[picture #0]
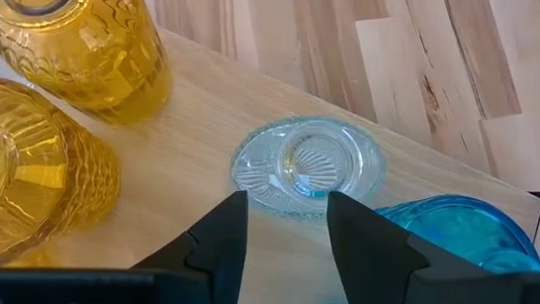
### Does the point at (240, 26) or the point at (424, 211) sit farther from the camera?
point at (240, 26)

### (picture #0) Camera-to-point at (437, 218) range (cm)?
12.4

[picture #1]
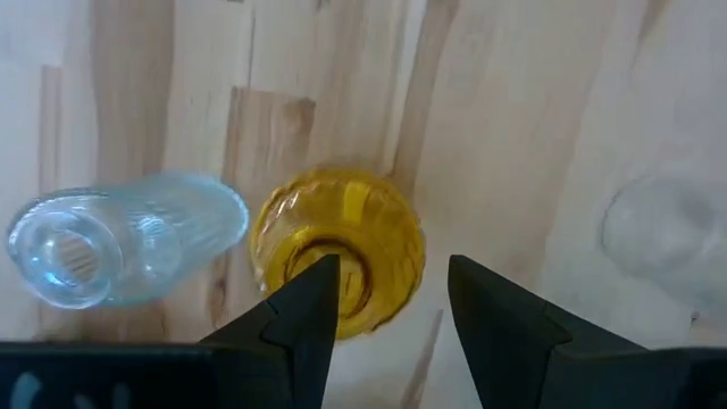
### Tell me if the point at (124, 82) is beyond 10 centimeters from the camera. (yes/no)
Yes

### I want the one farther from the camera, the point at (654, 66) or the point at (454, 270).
point at (654, 66)

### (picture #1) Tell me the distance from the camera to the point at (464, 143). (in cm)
18.7

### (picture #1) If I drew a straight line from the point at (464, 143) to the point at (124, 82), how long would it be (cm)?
17.7

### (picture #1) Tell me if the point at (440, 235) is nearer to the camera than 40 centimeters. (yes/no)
Yes

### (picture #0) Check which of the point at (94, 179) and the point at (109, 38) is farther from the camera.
point at (94, 179)

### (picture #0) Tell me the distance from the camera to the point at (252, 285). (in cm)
19.0

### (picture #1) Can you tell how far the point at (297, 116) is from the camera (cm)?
18.7

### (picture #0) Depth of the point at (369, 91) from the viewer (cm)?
26.7

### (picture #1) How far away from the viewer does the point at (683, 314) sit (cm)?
19.8

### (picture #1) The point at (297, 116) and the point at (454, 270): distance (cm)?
12.2

